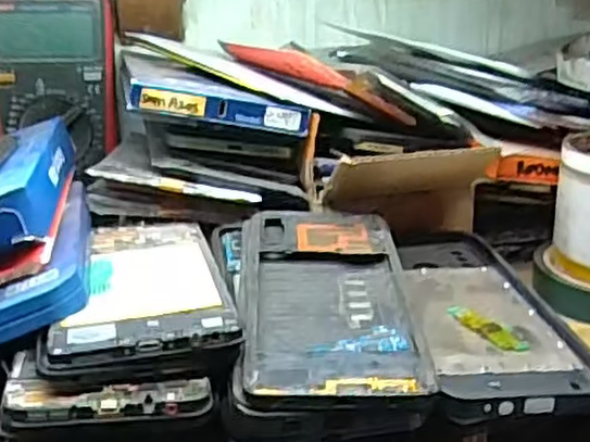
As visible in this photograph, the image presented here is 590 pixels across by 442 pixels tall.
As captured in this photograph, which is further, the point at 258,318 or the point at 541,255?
the point at 541,255

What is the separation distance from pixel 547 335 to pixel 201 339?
163 mm

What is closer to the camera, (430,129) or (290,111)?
(290,111)

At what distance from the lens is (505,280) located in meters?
0.391

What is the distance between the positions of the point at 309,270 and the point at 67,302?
11.6 centimetres

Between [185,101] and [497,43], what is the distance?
13.56 inches

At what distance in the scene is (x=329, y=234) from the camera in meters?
0.379

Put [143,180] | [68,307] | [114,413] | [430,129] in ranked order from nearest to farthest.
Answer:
1. [114,413]
2. [68,307]
3. [143,180]
4. [430,129]

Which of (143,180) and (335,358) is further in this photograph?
(143,180)

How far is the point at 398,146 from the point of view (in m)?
0.440

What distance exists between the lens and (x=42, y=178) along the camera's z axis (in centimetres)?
35.7

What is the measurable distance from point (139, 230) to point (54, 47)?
185 mm

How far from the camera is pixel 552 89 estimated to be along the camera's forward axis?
1.527 ft

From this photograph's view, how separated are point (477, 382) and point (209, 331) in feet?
0.364

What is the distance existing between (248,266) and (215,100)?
0.316ft

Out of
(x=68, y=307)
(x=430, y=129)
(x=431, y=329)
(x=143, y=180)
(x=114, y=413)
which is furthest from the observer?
(x=430, y=129)

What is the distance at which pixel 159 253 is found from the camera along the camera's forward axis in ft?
1.204

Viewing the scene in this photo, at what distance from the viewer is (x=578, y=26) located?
2.085 ft

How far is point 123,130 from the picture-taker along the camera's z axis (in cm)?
54.3

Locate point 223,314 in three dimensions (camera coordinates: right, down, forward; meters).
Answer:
(-0.028, 0.036, 0.290)

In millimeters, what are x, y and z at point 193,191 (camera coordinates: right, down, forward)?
(-54, -16, 399)

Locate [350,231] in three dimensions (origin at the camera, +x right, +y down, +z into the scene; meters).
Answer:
(0.029, 0.006, 0.383)

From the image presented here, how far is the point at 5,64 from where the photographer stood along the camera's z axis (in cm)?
50.6
